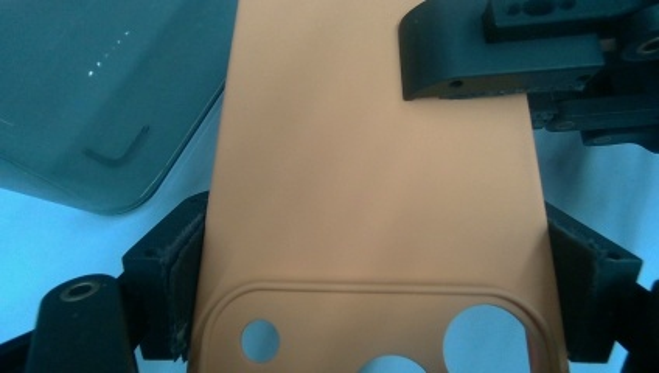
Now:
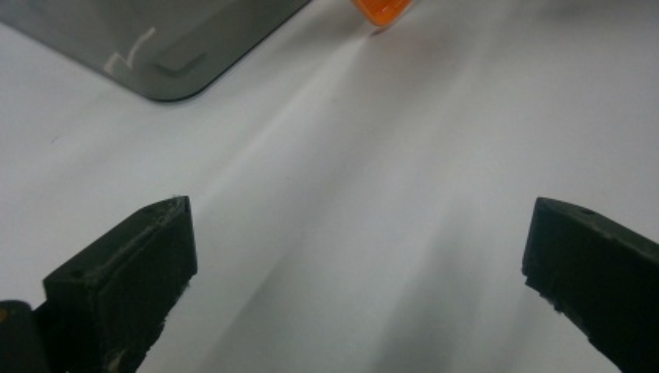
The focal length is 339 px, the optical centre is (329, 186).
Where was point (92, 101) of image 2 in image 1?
[17, 214]
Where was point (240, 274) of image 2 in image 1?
out of view
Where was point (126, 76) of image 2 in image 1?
[52, 171]
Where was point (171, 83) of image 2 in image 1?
[114, 177]
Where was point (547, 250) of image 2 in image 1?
on the gripper
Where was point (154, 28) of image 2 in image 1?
[70, 80]
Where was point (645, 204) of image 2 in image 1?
hidden
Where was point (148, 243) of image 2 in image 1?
on the gripper
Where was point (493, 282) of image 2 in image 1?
out of view
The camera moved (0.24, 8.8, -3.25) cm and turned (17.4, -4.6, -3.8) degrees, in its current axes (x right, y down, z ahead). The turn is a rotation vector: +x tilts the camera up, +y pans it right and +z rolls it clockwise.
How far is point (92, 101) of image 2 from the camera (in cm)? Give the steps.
In image 1: (17, 214)
Lens distortion: small
With the camera's turn undone = (17, 214) rotated by (-17.4, 4.6, 3.8) degrees = (42, 297)
Shift in y = 297 - 101 = 196 px
Pixels from centre = 297 - 186 = 111 px
Depth = (focal length * move down - pixels from centre * move ahead) / shift = (339 * 8.8 - 111 * (-3.25)) / 196 = (2983.2 - (-360.75)) / 196 = 3343.95 / 196 = 17.1 cm
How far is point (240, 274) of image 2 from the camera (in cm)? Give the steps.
In image 1: out of view, so can't triangulate
Depth by eye ≈ 12.5 cm
